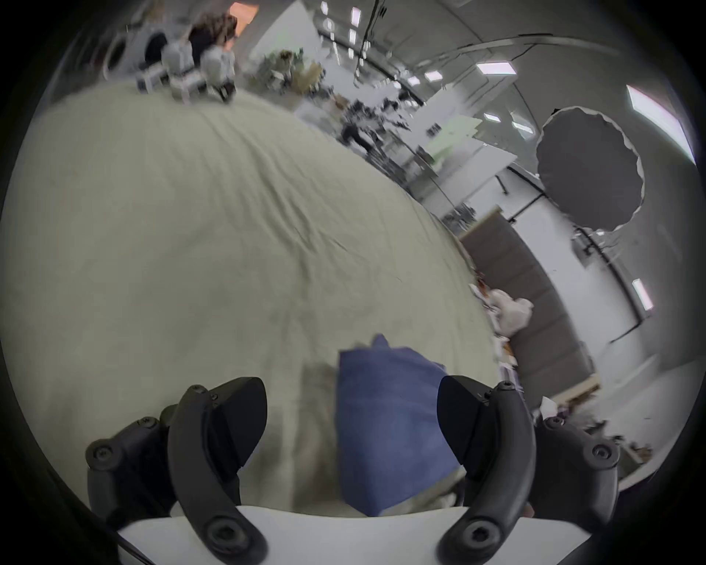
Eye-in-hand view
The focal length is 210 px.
Query: Compare the depth of the point at 181,375 and the point at 422,217; which is closer to the camera?
Result: the point at 181,375
Query: Can you measure the point at 316,378 to the point at 181,375, in metres?
Result: 0.111 meters
Query: How much distance separates the camera from the point at 527,246, in metres?
Result: 0.869 meters
Query: distance from camera to the point at 316,378, in metres?
Result: 0.170 meters
Query: Roughly how much farther back than the point at 323,185 is the point at 452,165, in metres?
Result: 2.666 meters
Query: What's the range from the camera to the point at 179,301, in metres?
Result: 0.124 meters
Query: How far apart are the point at 323,185 and the point at 179,301 in real space, point to point, in metres?
Result: 0.360 meters
